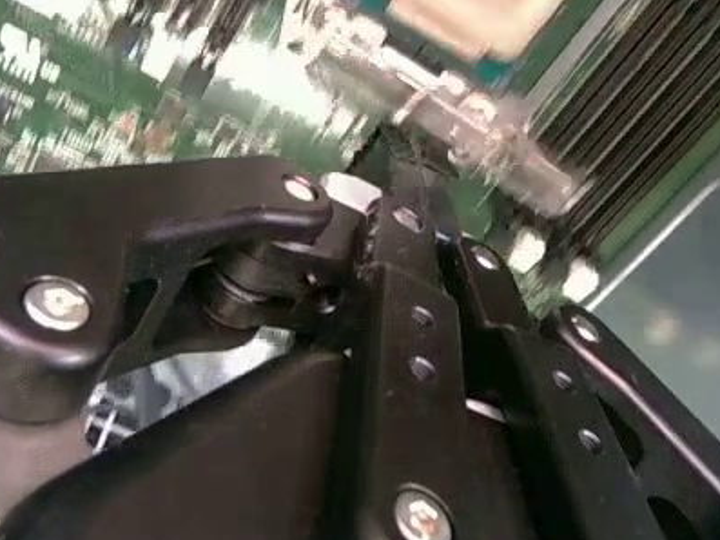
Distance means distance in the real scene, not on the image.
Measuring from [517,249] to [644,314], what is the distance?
41 millimetres

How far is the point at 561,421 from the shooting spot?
0.288ft

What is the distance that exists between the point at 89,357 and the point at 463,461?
0.124 feet

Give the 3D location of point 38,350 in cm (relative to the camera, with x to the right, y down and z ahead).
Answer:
(-2.9, 0.7, 6.5)

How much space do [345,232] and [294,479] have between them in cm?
6.1

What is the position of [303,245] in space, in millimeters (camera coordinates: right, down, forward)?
(-9, -4, 115)

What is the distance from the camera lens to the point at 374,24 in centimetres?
18.2

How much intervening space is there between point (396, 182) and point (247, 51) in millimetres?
74

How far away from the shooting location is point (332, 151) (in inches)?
8.23

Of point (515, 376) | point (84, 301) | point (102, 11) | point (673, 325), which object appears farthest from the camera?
point (673, 325)

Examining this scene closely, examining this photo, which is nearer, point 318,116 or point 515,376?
point 515,376

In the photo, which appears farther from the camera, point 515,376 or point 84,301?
point 515,376

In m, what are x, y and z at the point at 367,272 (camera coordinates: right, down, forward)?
(0.001, 0.000, 0.106)

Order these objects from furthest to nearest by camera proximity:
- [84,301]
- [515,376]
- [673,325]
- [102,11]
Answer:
1. [673,325]
2. [102,11]
3. [515,376]
4. [84,301]

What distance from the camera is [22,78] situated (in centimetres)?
19.7

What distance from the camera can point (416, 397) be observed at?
79 mm

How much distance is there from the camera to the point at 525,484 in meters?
0.085

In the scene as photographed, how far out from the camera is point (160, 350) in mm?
101

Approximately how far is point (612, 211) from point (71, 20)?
0.164 metres

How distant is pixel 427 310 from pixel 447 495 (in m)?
0.032

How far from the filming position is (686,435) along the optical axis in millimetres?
105

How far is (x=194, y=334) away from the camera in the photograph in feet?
0.347

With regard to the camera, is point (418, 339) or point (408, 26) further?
point (408, 26)
